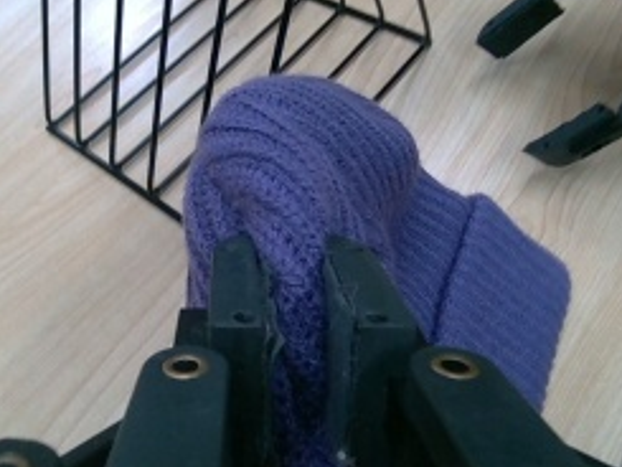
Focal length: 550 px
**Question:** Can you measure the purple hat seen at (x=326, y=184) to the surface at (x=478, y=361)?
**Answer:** 5.5 cm

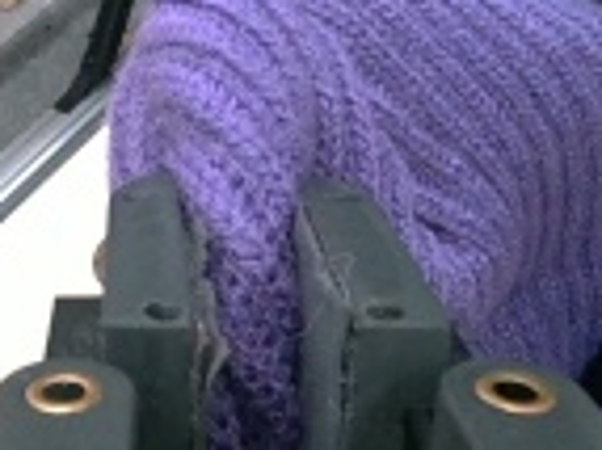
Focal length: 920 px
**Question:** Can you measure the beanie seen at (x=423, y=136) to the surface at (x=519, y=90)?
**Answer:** 1.7 cm

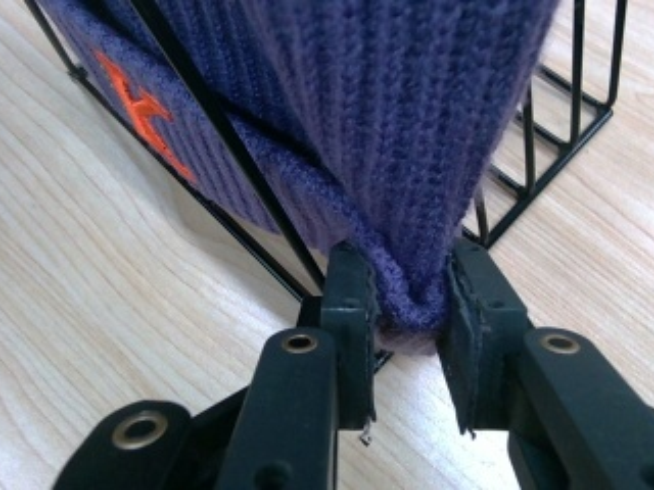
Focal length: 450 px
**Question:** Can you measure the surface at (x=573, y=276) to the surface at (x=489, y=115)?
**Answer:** 12.8 cm

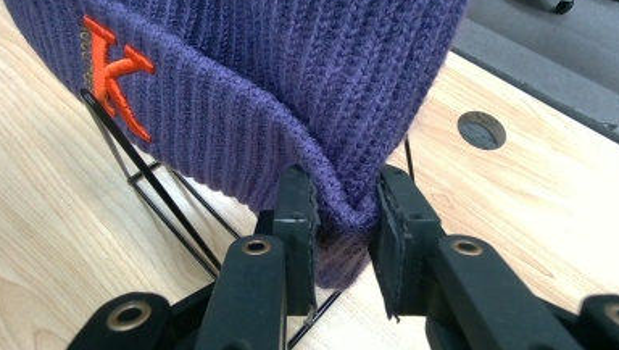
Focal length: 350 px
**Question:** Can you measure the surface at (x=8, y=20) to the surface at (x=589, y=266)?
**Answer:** 63.7 cm

